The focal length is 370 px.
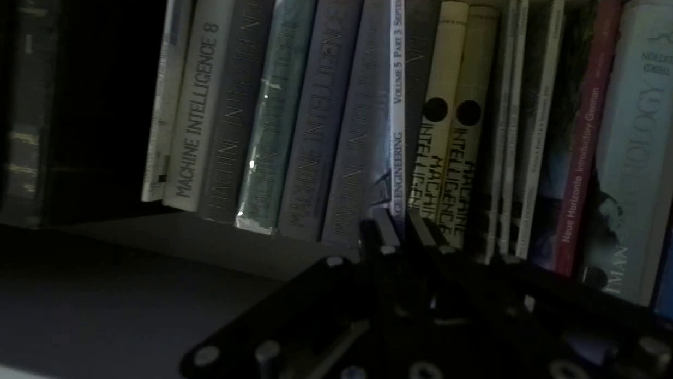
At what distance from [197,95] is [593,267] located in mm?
387

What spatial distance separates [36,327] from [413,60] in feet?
1.32

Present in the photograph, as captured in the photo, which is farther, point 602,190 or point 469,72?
point 469,72

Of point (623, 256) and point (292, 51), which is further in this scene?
point (292, 51)

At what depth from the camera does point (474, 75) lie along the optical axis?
1.167ft

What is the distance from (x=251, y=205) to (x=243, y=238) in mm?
192

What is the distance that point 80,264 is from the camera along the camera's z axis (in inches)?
17.61

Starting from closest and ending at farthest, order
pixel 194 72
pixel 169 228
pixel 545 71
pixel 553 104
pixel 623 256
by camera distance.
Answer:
pixel 623 256 → pixel 545 71 → pixel 553 104 → pixel 194 72 → pixel 169 228

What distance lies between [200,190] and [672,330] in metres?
0.37

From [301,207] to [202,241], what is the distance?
0.25 m

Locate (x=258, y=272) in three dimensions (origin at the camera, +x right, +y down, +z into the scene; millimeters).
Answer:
(-115, 123, 549)

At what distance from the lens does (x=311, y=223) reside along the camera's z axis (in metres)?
0.37

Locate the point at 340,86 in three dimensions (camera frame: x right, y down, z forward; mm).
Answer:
(3, -99, 361)

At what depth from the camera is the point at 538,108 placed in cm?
31.8

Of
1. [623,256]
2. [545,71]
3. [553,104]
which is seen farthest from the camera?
[553,104]

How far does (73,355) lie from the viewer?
274 mm

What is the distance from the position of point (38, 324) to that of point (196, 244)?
0.815 feet

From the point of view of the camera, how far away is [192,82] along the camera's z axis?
376mm

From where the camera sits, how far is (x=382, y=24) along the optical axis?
357 millimetres

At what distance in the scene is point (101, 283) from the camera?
0.41 metres

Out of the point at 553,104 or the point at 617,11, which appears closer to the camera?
the point at 617,11

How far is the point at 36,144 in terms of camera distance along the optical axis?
316 mm

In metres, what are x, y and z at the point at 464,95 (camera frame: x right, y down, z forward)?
(0.121, -0.089, 0.358)
